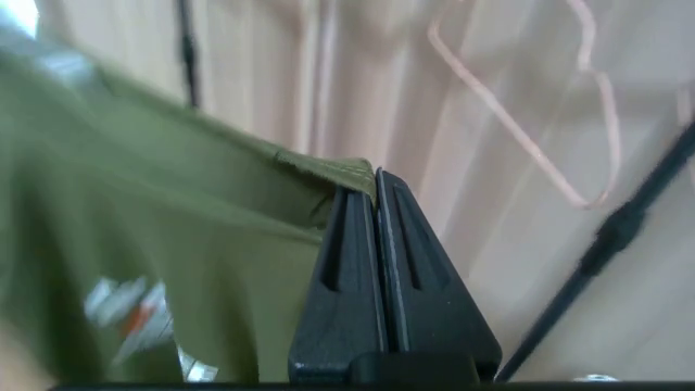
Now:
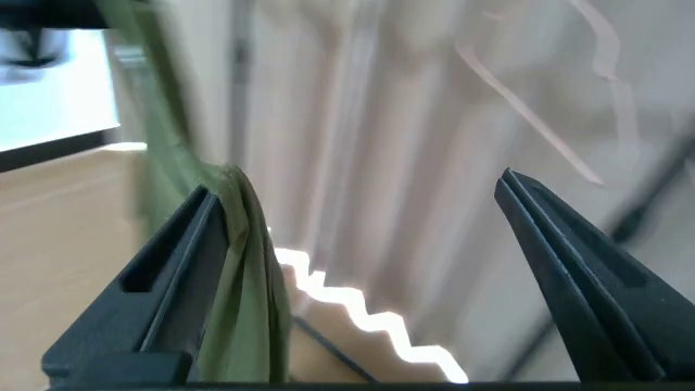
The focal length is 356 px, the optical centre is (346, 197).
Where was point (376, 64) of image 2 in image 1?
[340, 54]
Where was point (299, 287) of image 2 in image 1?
hidden
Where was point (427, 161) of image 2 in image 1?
[404, 154]
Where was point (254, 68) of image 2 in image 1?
[212, 65]
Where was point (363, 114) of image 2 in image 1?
[332, 108]
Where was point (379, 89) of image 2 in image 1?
[346, 81]
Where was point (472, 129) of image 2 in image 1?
[449, 119]
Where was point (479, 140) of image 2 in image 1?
[456, 130]
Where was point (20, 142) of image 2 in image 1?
out of view
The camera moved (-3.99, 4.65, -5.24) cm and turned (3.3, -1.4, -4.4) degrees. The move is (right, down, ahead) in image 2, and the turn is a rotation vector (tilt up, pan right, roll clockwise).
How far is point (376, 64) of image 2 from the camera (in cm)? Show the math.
Match in image 1: (340, 54)
Lens distortion: small
Corrected for the turn = (340, 54) rotated by (-3.3, 1.4, 4.4) degrees = (359, 78)
Shift in x = 359 - 376 = -17 px
Pixels from centre = 359 - 346 = 13 px
Depth = (focal length * move right - pixels from centre * move ahead) / shift = (356 * (-3.99) - 13 * (-5.24)) / (-17) = (-1420.44 - (-68.12)) / (-17) = -1352.32 / (-17) = 79.5 cm
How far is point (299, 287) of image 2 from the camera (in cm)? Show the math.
Match in image 1: hidden, so can't triangulate
Depth ≈ 120.3 cm
